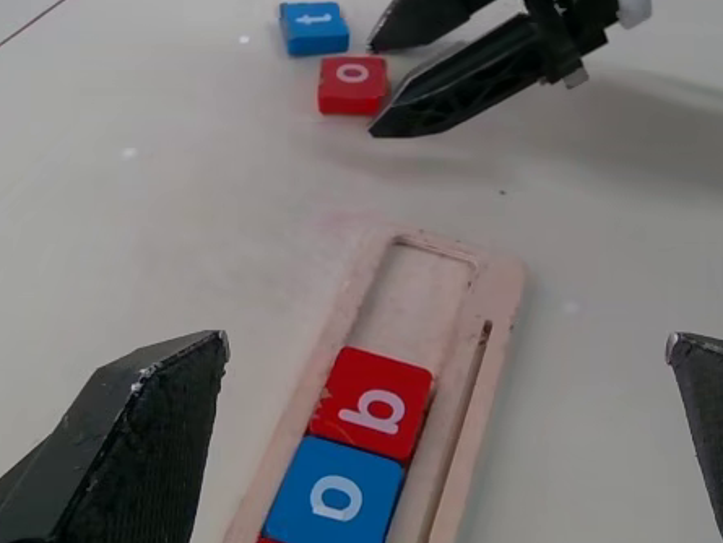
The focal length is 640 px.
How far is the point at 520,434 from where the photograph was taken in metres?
0.196

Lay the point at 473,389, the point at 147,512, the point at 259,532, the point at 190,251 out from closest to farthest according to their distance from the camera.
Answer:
the point at 147,512, the point at 259,532, the point at 473,389, the point at 190,251

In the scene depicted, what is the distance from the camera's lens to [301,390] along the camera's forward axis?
20.3cm

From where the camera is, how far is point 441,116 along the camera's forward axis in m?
0.259

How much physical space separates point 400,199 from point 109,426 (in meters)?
0.200

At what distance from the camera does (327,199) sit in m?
0.259

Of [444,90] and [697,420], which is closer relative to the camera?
[697,420]

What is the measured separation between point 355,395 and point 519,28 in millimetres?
145

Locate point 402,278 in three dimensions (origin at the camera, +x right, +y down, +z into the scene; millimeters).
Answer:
(15, 3, 229)

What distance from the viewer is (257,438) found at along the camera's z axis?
0.197m

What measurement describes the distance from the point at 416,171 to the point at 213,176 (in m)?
0.083

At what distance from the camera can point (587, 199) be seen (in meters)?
0.256

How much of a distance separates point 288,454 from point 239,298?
65 millimetres

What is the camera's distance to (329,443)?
0.610 feet

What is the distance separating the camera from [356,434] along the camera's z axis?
188 millimetres

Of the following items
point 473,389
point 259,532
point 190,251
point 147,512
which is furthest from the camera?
point 190,251

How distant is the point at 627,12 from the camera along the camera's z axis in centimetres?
22.7

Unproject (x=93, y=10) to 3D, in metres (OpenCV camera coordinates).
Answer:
(-0.134, -0.130, 0.331)

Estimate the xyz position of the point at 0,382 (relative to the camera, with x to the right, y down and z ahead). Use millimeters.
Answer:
(-116, 36, 208)

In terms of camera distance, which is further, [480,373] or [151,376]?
[480,373]

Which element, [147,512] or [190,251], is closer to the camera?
[147,512]

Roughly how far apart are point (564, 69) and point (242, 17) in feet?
0.563

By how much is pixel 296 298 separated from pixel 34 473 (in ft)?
0.551
